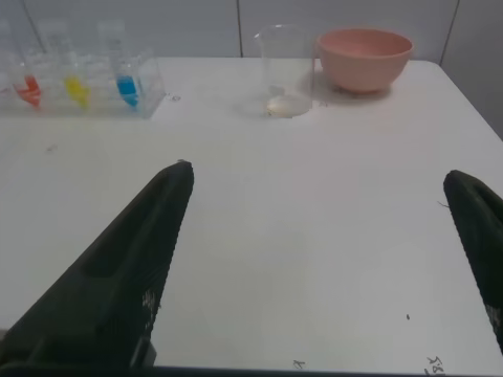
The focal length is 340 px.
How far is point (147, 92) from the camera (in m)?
0.499
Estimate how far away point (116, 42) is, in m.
0.430
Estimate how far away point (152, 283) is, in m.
0.087
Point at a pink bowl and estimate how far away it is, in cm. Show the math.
Pixel: (358, 71)
Endpoints: (321, 60), (407, 60)
Size in the image = 407 - 321 = 86 px
True size: about 12.6 cm
Distance from the camera = focal length * true size / size in the image = 340 * 12.6 / 86 = 49.8 cm
